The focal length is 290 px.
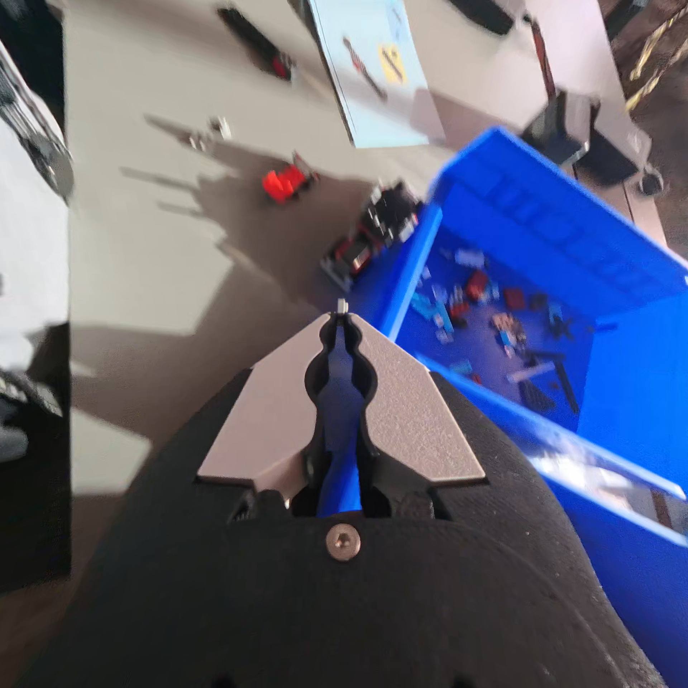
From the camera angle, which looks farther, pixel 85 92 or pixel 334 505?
pixel 85 92

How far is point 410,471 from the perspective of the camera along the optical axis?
0.07m

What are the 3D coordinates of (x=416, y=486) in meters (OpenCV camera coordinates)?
(0.016, 0.032, 0.065)

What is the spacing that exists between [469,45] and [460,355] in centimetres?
43.3

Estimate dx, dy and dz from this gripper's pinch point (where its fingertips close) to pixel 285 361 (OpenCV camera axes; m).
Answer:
(-0.019, 0.021, -0.053)

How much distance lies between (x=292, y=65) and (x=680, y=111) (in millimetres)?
3345

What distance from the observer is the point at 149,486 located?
0.203 feet

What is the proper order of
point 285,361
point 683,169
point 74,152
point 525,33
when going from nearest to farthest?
1. point 285,361
2. point 74,152
3. point 525,33
4. point 683,169

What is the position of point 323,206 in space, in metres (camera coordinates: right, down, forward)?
(-0.021, -0.141, 0.296)

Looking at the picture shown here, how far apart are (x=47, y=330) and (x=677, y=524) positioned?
26.57 inches

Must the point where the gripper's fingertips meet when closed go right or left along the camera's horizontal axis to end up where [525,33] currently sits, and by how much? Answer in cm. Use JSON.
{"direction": "right", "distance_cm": 27.4}

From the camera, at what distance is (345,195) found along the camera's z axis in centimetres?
30.5

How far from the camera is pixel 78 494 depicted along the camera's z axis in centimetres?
20.4

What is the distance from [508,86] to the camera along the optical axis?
405 millimetres

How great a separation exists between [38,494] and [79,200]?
0.23 meters

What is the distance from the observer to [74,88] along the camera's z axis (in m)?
0.25

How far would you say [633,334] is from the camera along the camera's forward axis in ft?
1.08

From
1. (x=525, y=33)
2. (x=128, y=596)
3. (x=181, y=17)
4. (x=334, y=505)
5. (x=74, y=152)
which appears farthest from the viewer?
(x=525, y=33)

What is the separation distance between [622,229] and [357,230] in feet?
0.81

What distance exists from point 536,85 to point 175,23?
1.553 ft

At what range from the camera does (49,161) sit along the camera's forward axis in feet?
0.72

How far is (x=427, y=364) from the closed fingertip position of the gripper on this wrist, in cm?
6.9

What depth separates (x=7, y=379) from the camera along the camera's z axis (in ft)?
0.63

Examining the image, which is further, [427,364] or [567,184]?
[567,184]

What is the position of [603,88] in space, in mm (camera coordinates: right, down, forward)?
(421, -414, 468)

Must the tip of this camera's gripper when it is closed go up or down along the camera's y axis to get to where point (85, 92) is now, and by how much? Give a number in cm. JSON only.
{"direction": "up", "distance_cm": 20.3}

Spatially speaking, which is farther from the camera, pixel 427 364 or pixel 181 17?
pixel 181 17
